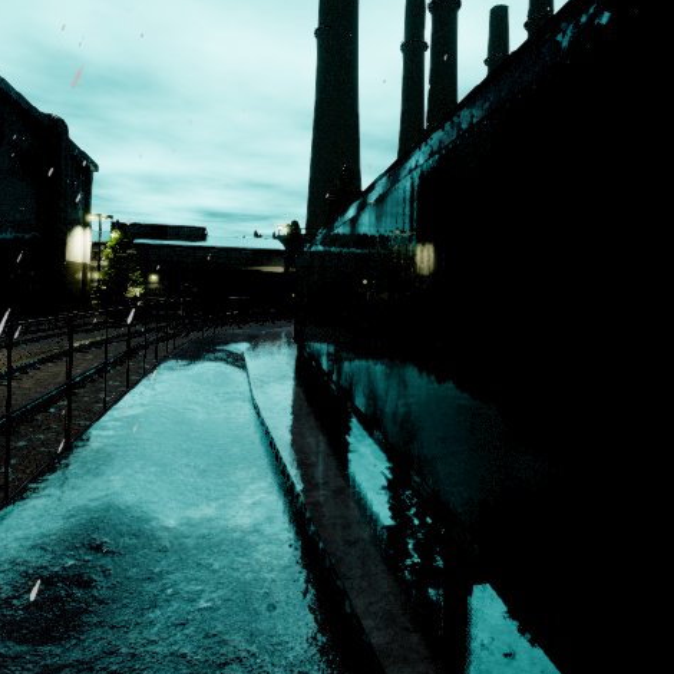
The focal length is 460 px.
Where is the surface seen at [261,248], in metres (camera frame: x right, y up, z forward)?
(-9.11, 10.87, 55.00)

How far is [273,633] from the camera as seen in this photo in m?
4.22

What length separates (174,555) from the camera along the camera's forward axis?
5329 mm

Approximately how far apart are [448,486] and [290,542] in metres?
3.07

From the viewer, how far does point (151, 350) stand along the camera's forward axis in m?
18.2

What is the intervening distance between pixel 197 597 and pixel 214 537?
3.54 feet

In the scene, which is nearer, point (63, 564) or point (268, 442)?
point (63, 564)

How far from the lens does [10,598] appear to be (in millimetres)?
4342

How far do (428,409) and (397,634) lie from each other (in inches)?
63.7

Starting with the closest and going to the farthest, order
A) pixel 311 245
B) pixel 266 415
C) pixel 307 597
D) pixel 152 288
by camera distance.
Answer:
pixel 307 597 → pixel 266 415 → pixel 311 245 → pixel 152 288

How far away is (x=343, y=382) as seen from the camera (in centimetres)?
681

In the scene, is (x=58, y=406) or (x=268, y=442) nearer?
(x=268, y=442)

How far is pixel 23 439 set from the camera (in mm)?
7548

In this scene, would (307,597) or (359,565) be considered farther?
(307,597)

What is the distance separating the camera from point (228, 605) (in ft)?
14.9

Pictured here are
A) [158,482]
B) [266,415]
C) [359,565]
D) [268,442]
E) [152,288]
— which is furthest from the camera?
[152,288]

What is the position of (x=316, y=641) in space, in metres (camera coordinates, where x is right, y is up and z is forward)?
(-0.17, -2.53, 4.13)

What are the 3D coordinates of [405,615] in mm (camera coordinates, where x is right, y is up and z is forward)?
(525, -2116, 3745)

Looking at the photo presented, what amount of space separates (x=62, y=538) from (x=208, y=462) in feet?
9.96

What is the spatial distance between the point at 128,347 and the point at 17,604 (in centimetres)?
775

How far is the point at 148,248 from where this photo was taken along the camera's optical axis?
52.6 metres

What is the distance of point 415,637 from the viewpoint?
3527mm

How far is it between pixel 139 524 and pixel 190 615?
1.65 metres
